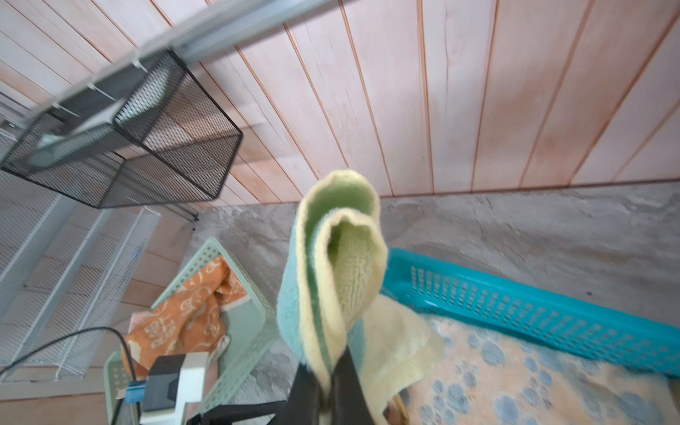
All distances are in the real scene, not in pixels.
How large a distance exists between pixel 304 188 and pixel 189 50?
1.056ft

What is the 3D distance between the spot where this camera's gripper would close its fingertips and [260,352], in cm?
41.2

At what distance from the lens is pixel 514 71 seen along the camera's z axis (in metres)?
0.269

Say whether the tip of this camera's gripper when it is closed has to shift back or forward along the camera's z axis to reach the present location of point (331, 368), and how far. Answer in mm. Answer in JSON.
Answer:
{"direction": "back", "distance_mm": 24}

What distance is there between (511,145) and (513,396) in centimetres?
31.4

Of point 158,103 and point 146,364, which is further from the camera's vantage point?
point 146,364

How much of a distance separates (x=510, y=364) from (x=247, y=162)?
0.533m

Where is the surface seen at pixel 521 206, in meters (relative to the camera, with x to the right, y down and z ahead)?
(0.323, -0.003, 0.388)

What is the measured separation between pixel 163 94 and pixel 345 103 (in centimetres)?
22.5

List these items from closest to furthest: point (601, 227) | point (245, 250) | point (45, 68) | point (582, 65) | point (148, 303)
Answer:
point (582, 65) < point (601, 227) < point (45, 68) < point (245, 250) < point (148, 303)

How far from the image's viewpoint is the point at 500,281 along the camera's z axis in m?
0.272

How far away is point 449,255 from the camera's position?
0.400 meters

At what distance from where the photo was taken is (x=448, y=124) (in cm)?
34.0

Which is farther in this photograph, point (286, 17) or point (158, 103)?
point (158, 103)

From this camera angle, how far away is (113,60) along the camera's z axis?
351 millimetres

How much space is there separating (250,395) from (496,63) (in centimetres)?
59.5

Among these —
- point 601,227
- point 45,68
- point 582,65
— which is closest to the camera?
point 582,65

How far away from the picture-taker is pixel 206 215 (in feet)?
2.365

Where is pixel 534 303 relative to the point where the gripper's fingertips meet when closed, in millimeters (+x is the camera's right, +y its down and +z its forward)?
(232, 47, 165)

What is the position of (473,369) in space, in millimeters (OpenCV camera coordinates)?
(205, 206, 325)

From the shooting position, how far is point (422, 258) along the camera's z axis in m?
0.316

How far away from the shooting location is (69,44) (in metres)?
0.341

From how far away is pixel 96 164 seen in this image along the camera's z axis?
462 millimetres

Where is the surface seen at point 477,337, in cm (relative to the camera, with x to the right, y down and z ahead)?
(21.9, 17.2, 33.7)

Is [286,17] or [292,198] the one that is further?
[292,198]

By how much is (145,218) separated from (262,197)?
265 mm

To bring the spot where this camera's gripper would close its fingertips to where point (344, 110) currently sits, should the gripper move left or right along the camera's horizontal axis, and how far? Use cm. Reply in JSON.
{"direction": "right", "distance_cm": 3.2}
